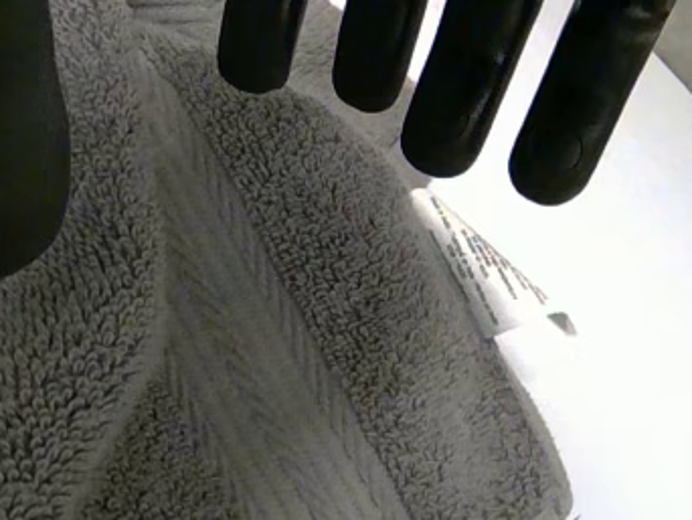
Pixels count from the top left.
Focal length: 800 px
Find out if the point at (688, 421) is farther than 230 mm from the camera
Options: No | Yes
Yes
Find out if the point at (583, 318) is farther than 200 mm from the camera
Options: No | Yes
Yes
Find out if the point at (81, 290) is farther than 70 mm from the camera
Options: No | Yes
Yes
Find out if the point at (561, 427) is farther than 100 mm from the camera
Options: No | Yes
Yes
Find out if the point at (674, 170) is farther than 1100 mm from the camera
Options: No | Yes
No
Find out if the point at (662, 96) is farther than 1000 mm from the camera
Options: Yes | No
No
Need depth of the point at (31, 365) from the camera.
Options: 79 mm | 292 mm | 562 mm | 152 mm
152 mm
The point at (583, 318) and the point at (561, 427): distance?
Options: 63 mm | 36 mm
63 mm
